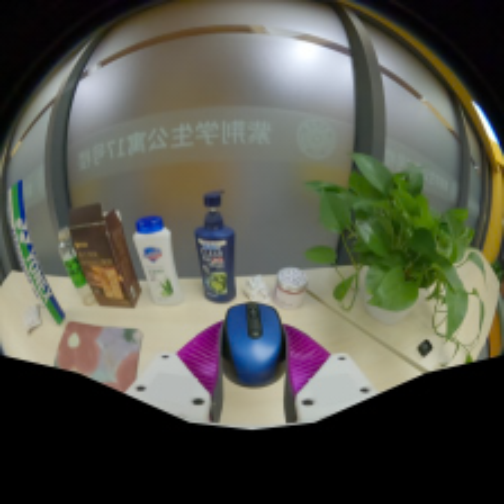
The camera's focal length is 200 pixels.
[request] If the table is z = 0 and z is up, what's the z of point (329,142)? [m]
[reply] 0.363 m
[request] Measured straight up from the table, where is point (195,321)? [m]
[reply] 0.000 m
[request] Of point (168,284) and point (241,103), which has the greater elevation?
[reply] Point (241,103)
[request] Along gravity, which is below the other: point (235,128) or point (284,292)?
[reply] Point (284,292)
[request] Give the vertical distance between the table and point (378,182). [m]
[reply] 0.300 m
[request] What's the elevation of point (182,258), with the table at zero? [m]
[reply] 0.000 m
